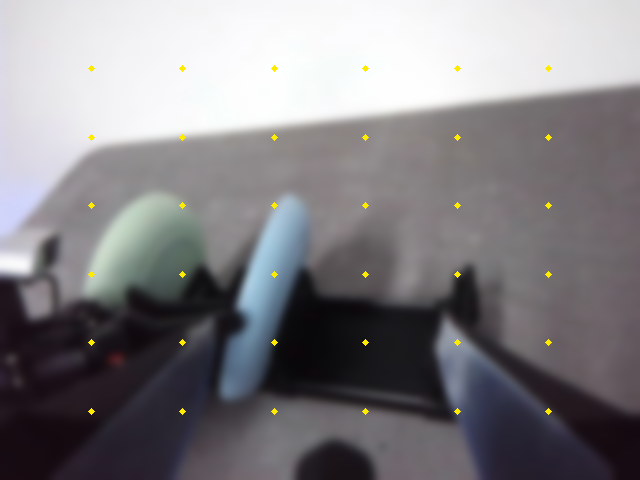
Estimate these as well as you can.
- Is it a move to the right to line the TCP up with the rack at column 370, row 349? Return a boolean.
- True
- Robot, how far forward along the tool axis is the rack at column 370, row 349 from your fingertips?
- Around 28.3 centimetres
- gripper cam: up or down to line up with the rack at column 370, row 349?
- Down
